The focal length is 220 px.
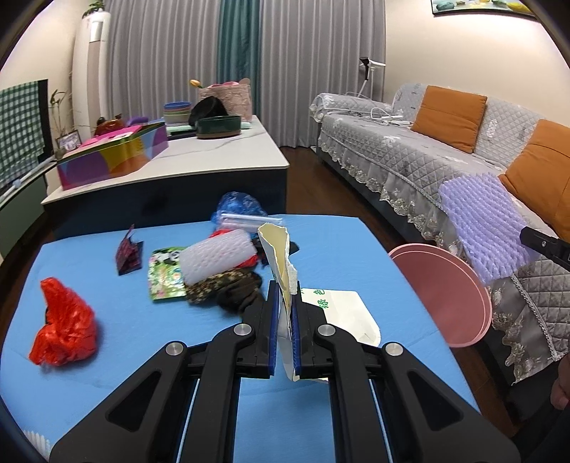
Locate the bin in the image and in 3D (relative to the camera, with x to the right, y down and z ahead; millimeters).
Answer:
(445,291), at (362, 135, 388)

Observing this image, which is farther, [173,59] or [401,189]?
[173,59]

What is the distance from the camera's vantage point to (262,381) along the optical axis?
16.9 centimetres

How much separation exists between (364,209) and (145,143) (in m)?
1.019

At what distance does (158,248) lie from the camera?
1.029 feet

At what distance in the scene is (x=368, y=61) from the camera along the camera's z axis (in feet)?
4.916

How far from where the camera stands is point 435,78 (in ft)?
3.533

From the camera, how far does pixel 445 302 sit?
386 millimetres

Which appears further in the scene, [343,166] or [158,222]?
[343,166]

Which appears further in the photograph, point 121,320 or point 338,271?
point 338,271

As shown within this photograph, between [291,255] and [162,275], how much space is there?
183mm

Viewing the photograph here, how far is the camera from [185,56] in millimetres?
1382

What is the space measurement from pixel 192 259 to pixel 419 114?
157.0cm

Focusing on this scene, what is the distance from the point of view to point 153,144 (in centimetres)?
41.2

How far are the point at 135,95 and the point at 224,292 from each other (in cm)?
234.1

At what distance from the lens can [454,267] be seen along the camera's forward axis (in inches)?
14.43

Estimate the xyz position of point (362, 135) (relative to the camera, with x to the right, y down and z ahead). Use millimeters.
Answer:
(392, -496, 995)

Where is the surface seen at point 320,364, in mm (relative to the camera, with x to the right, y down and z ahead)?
(11, 43, 62)

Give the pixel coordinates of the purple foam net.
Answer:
(484,228)
